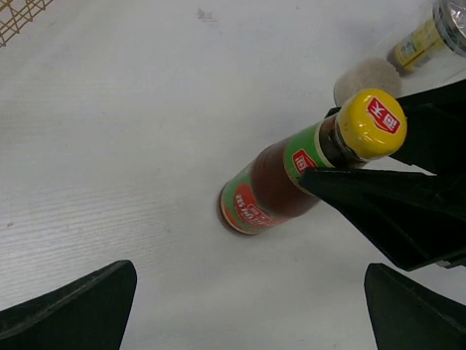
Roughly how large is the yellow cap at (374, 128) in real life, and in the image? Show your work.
Actual size ≈ 3.1 cm
Edges: (360, 93), (385, 155)
Size in the image = √((385 − 360)² + (155 − 93)²) = 67 px
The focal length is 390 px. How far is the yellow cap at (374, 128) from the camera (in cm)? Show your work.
Distance = focal length × actual size ÷ size in the image = 390 × 3.1 ÷ 67 = 18.0 cm
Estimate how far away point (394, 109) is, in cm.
18.4
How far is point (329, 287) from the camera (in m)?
0.368
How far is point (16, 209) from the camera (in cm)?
27.8
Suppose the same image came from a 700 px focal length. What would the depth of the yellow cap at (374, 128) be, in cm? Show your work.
Distance = focal length × actual size ÷ size in the image = 700 × 3.1 ÷ 67 = 32.4 cm
